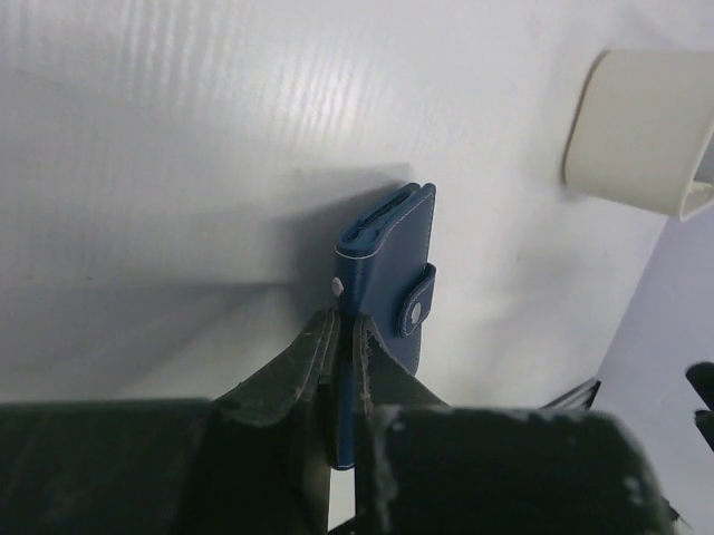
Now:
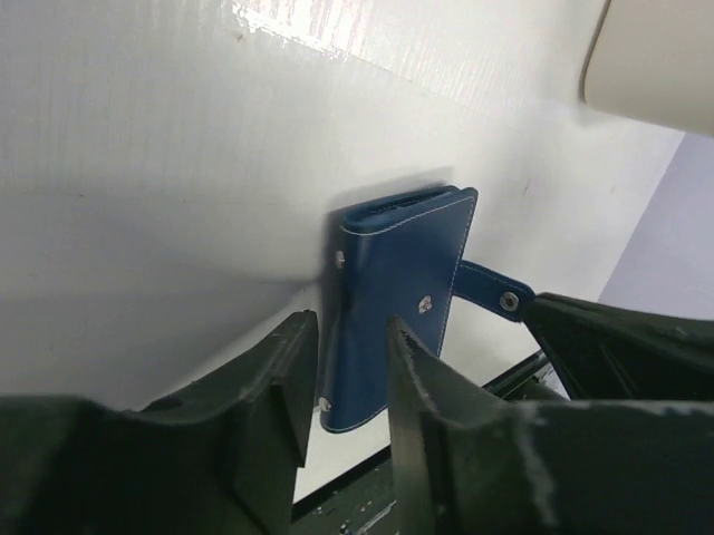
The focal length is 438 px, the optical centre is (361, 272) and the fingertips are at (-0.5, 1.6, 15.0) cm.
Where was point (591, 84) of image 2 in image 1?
[571, 167]
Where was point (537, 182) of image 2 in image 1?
[528, 252]
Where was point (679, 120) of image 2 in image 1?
[644, 204]
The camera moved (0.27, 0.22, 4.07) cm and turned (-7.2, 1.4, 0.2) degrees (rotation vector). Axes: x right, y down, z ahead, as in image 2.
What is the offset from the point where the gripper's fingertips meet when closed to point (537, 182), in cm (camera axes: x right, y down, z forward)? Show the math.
Same point in image 1: (528, 252)
Lens distortion: small
With the camera's turn undone = (528, 252) rotated by (7.2, -1.4, -0.2) degrees = (518, 196)
Shift in x = 518 - 537 = -19 px
Pixels from centre = 518 - 361 = 157 px
Depth = (focal length · move right - pixels from centre · move ahead) / shift = (438 · 0.27 - 157 · 4.07) / (-19) = (118.26 - 638.99) / (-19) = -520.73 / (-19) = 27.4 cm
Right of the camera = (x - centre x) · depth / focal length = (537 - 361) · 27.4 / 438 = 11.0 cm
Down from the camera = (y - centre y) · depth / focal length = (182 - 272) · 27.4 / 438 = -5.6 cm
Offset = (right, down, depth) - fingertips = (11.0, -5.6, 27.4) - (-0.5, 1.6, 15.0) = (11.5, -7.2, 12.4) cm
Would the fingertips close on that exact spot? no
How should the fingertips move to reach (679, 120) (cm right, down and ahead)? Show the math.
Same point in image 1: (644, 204)
Lens distortion: small
With the camera's turn undone = (644, 204) rotated by (7.2, -1.4, -0.2) degrees = (636, 147)
Shift in x = 636 - 679 = -43 px
Pixels from centre = 636 - 361 = 275 px
Depth = (focal length · move right - pixels from centre · move ahead) / shift = (438 · 0.27 - 275 · 4.07) / (-43) = (118.26 - 1119.25) / (-43) = -1000.99 / (-43) = 23.3 cm
Right of the camera ≈ 17.3 cm
Down from the camera ≈ -8.2 cm
Offset = (right, down, depth) - fingertips = (17.3, -8.2, 23.3) - (-0.5, 1.6, 15.0) = (17.8, -9.8, 8.3) cm
Would the fingertips close on that exact spot? no
